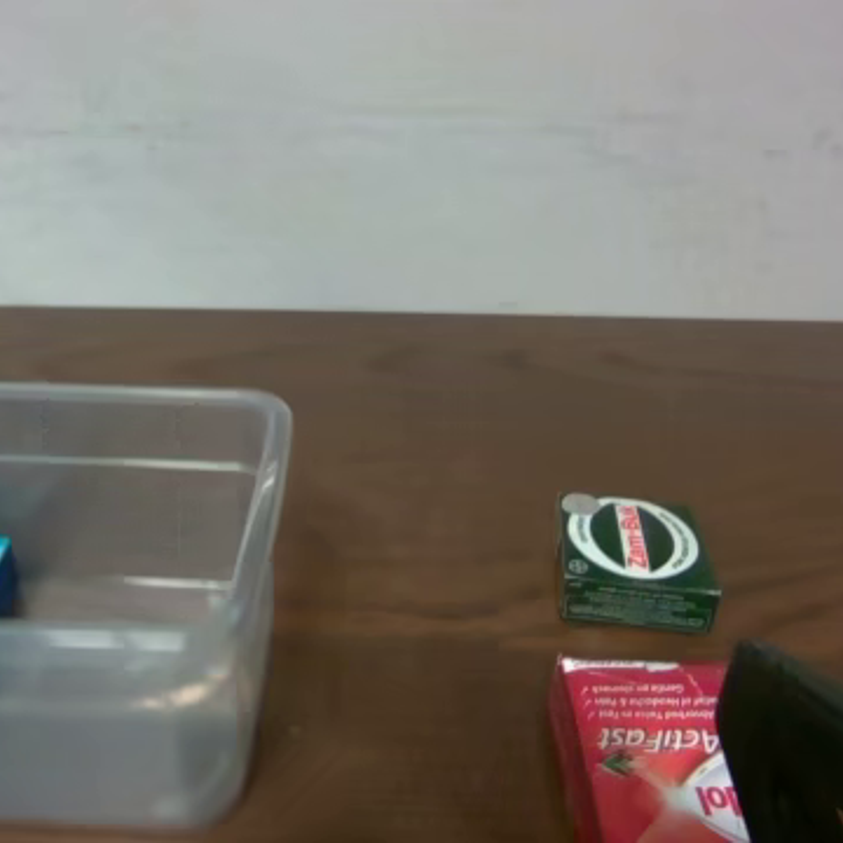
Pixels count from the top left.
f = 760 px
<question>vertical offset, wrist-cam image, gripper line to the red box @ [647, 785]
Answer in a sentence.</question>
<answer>In the eye-in-hand camera, the up/down gap between the gripper's aim and the red box @ [647, 785] is 12.1 cm down.</answer>
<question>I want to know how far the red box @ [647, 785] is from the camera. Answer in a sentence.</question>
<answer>The depth at the red box @ [647, 785] is 22.4 cm.</answer>
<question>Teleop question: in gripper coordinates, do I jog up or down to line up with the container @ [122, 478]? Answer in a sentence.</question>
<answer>In the gripper's frame, the vertical direction toward the container @ [122, 478] is down.</answer>
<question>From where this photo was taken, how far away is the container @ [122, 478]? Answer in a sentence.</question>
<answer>The z-distance from the camera to the container @ [122, 478] is 31.0 cm.</answer>
